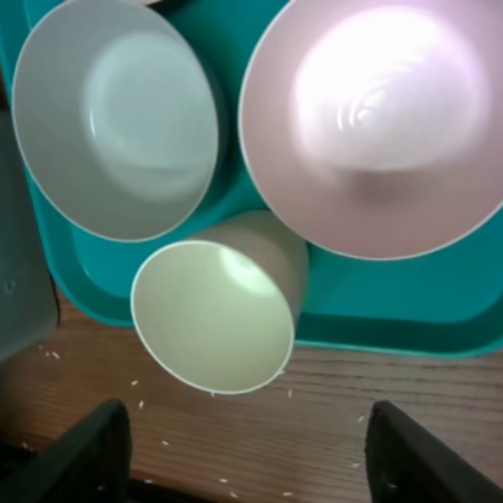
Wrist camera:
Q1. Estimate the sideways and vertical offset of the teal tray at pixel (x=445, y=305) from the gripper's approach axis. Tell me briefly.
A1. Go 4.2 inches right and 2.3 inches down.

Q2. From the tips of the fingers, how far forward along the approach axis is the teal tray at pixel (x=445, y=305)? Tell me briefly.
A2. Roughly 5.8 inches.

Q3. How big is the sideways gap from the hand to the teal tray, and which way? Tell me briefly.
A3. Roughly 4.2 inches right for the teal tray.

